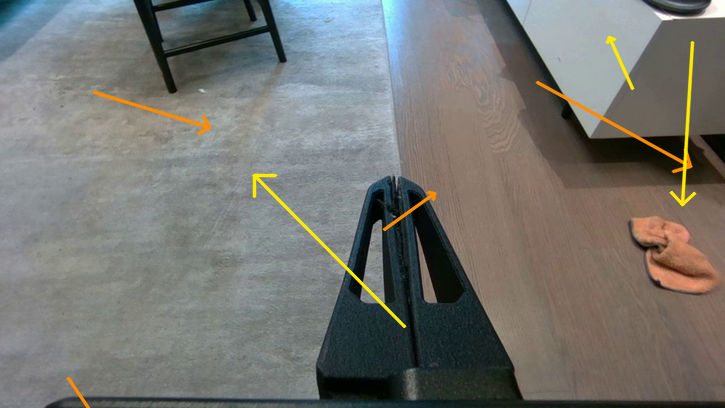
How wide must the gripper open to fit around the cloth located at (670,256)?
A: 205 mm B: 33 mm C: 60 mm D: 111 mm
D
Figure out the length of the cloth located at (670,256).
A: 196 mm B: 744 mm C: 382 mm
A
